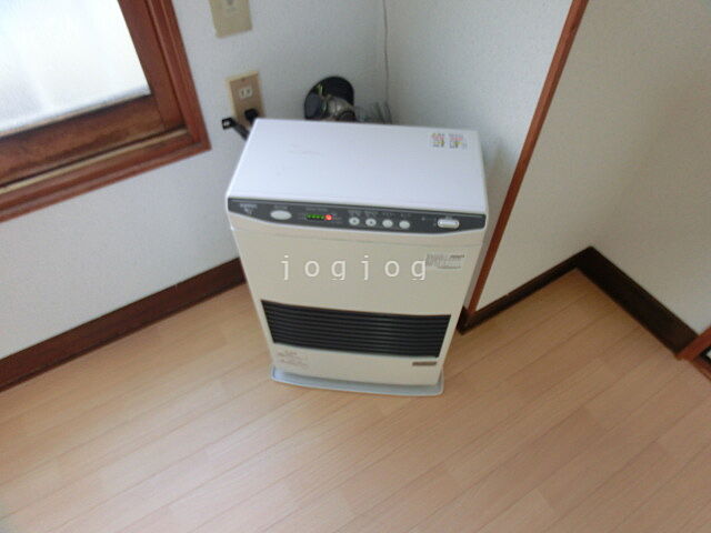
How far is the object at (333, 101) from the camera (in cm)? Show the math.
Edge pixels: (303, 100), (354, 100)
True span ≈ 12.5 cm
Span in the image = 354 - 303 = 51 px
Focal length ≈ 430 px
Distance from the camera = focal length × true span / span in the image = 430 × 12.5 / 51 = 105.4 cm
